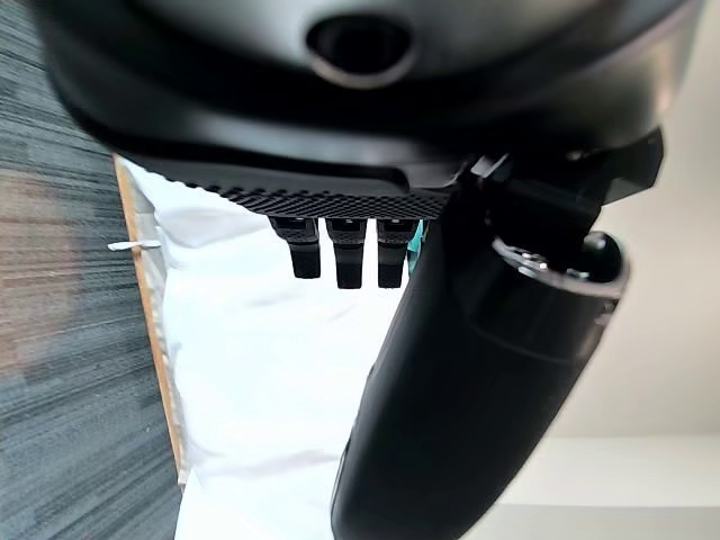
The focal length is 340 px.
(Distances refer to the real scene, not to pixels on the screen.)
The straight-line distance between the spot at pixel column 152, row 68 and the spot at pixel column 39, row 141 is 36.3 inches.
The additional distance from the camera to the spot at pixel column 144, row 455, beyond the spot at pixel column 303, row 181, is 28.5 inches.
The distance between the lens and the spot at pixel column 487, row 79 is 1.7 inches.
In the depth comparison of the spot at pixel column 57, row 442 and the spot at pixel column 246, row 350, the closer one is the spot at pixel column 246, row 350.
